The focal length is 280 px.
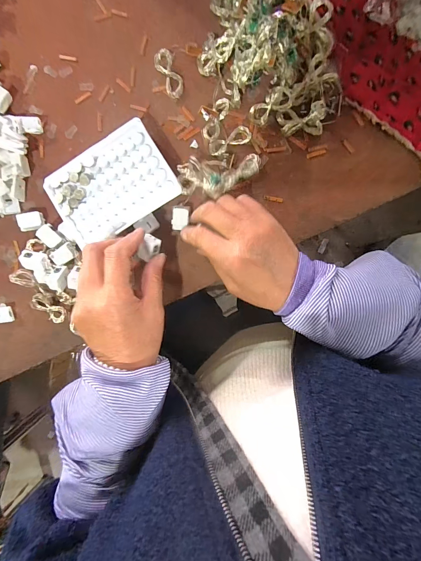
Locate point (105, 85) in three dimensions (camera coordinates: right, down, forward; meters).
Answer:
(-0.129, -0.241, 0.340)

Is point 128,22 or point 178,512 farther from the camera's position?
point 128,22

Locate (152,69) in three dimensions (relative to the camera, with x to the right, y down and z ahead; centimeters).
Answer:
(-7.2, -26.0, 33.9)

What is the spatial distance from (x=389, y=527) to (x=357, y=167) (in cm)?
32.9

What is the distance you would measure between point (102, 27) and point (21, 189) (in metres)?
0.224

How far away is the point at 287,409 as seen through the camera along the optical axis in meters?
0.267

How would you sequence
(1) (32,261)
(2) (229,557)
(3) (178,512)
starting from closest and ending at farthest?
(2) (229,557), (3) (178,512), (1) (32,261)

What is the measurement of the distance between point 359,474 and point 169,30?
0.481 meters

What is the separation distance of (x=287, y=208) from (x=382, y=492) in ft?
0.877

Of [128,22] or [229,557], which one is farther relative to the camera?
[128,22]

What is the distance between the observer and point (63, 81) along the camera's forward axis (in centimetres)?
34.6

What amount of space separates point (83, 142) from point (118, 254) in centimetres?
19.5

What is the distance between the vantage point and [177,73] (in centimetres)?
33.3

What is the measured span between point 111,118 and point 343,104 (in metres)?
0.277

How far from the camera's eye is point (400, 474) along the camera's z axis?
16.9cm

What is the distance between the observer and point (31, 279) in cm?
33.2

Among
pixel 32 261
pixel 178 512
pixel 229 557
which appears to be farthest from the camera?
pixel 32 261

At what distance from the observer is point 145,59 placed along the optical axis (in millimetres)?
339

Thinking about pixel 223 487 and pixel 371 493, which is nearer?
pixel 371 493

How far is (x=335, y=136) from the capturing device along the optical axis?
12.67 inches

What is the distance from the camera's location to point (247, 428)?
254 mm

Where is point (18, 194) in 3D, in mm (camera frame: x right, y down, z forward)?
(-240, -108, 345)

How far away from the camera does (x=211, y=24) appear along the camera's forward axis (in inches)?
13.02
